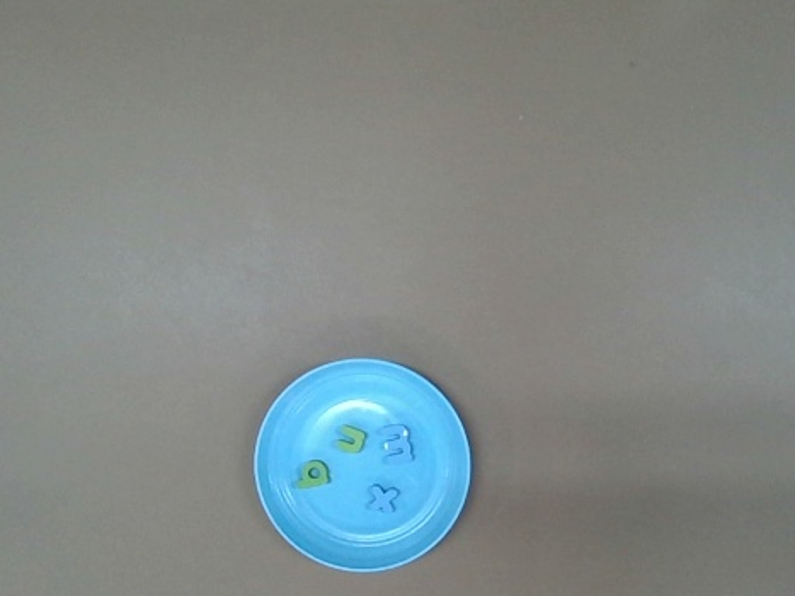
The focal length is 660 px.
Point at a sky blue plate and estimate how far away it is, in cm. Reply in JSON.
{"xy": [363, 452], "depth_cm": 62.7}
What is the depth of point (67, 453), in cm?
64.1
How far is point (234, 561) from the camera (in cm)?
64.6
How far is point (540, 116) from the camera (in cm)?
60.2
